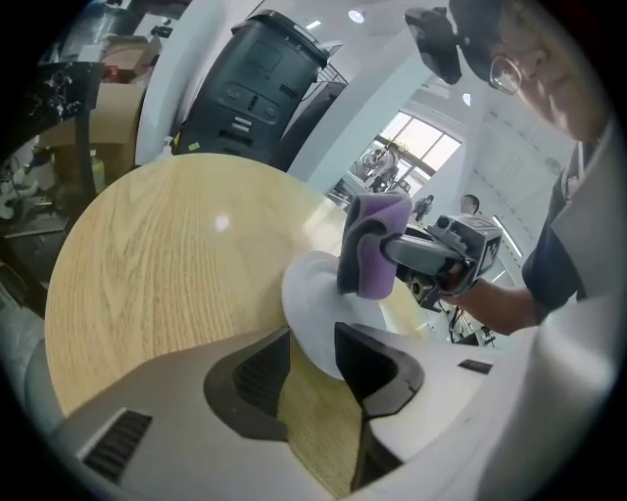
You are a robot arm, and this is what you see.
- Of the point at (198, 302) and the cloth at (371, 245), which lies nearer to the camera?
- the point at (198, 302)
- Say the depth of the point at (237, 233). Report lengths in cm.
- around 14.5 centimetres
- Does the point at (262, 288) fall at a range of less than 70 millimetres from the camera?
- no
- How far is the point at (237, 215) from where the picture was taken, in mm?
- around 161 millimetres
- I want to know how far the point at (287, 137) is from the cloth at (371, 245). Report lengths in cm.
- around 127.7 centimetres
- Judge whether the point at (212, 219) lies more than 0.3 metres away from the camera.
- no
